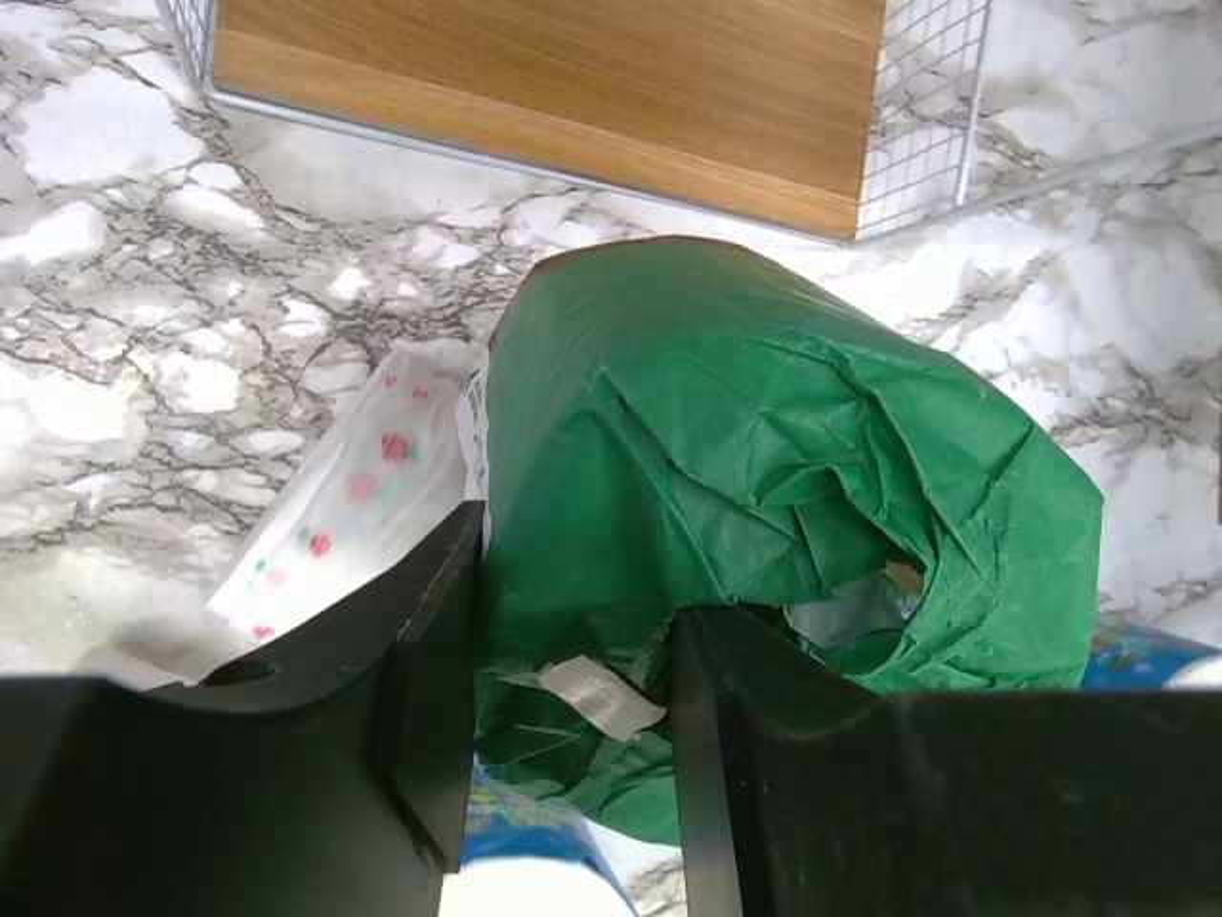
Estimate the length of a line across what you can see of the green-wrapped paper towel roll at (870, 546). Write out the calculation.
True size ≈ 10.0 cm
Opposite edges: (490, 535), (1097, 553)
Size in the image = √((1097 - 490)² + (553 - 535)²) = 607 px
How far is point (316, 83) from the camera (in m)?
0.28
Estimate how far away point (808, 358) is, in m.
0.11
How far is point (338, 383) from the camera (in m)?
0.31
